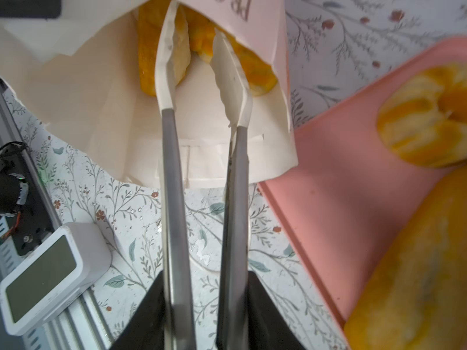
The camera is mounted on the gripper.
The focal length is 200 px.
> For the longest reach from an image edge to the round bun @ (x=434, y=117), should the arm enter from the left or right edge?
Left.
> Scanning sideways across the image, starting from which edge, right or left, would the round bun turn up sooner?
Right.
